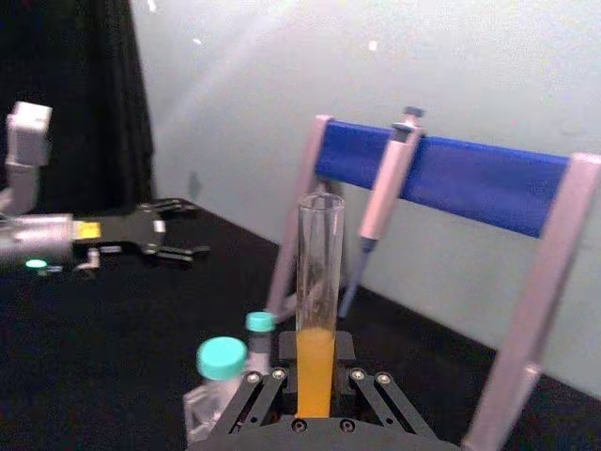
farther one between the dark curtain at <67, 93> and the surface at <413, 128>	the dark curtain at <67, 93>
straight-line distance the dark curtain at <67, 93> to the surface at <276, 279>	781 millimeters
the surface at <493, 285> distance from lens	462 millimeters
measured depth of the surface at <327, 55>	558 millimeters
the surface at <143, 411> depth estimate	361 millimeters
